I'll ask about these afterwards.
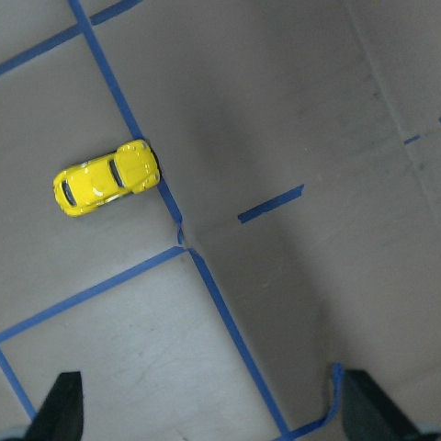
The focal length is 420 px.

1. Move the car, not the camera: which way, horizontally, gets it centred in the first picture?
Right
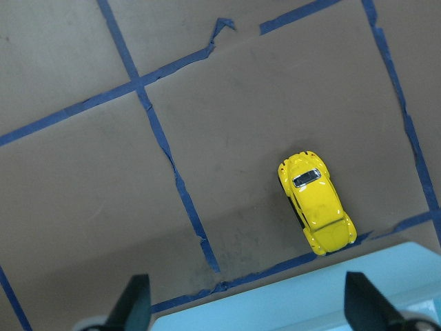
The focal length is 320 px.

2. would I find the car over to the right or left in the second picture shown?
Right
